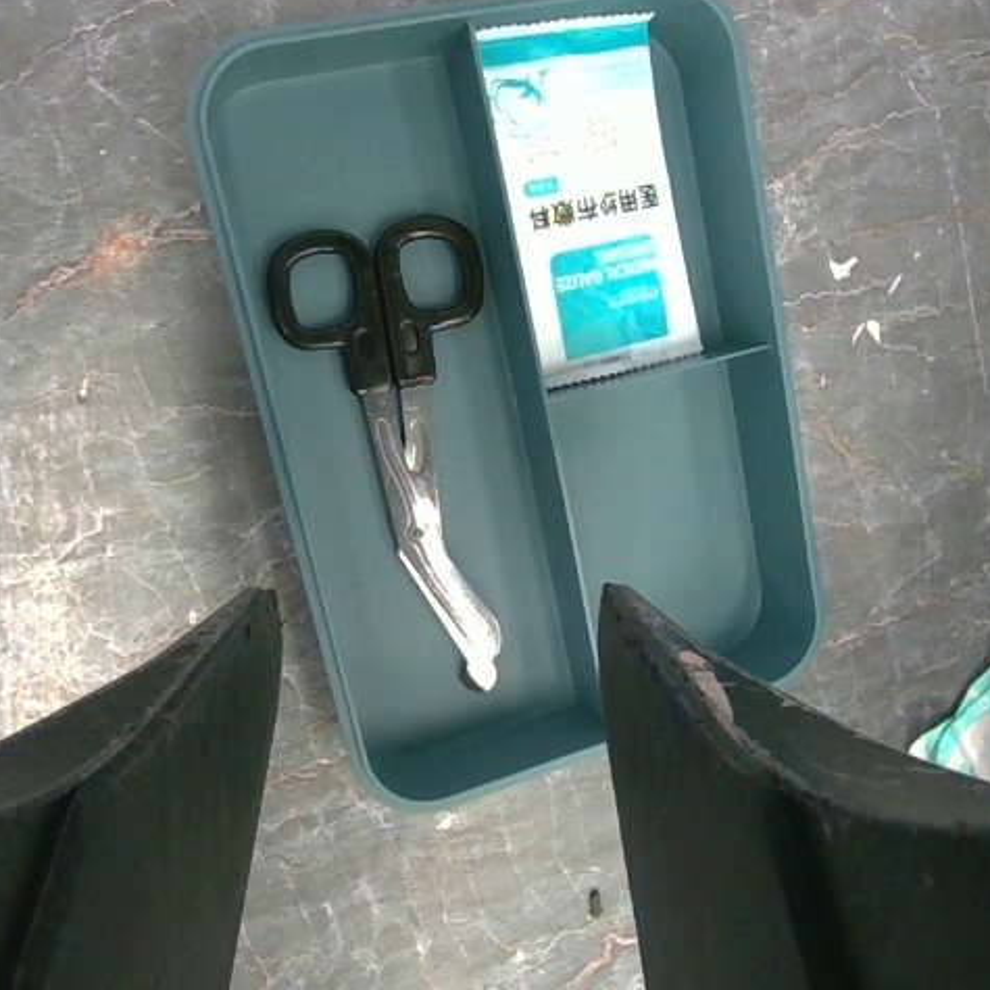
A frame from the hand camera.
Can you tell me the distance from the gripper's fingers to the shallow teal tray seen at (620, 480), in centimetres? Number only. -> 15.6
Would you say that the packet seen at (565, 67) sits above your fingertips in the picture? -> yes
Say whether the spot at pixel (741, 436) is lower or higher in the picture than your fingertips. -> higher
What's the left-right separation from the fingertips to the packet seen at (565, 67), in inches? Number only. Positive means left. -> -1.5
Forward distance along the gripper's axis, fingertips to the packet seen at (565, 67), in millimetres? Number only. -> 177
